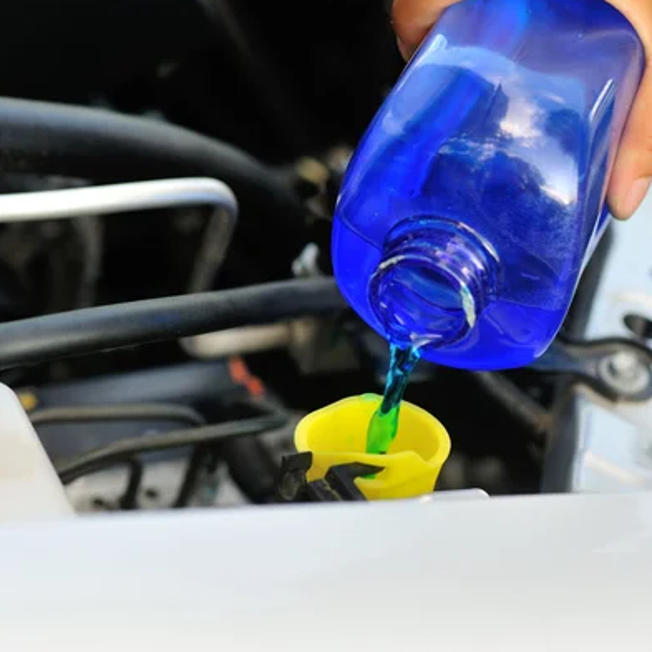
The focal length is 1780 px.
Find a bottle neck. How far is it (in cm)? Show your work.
Position in the image: (432, 282)
Endpoints: (394, 342), (468, 228)
Size in the image = √((468 − 394)² + (342 − 228)²) = 136 px
True size ≈ 4.3 cm
Distance = focal length × true size / size in the image = 1780 × 4.3 / 136 = 56.3 cm
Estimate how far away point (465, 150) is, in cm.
57.3
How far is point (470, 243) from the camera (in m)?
0.562
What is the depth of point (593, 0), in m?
0.605
